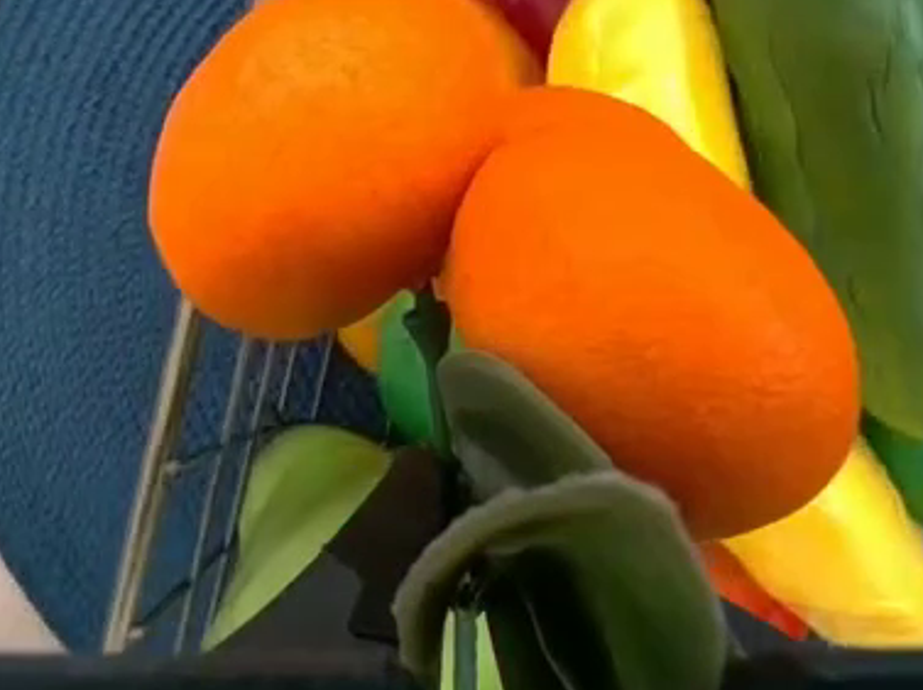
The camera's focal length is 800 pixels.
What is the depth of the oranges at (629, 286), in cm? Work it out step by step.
Actual size ~ 6.0 cm
Edges: (483, 164), (841, 464)
Size in the image = sqrt((841 - 483)**2 + (464 - 164)**2) = 467 px
Distance from the camera = focal length * actual size / size in the image = 800 * 6.0 / 467 = 10.3 cm
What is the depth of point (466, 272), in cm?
10.6
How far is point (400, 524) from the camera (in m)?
0.078
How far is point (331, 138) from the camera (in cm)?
11.3
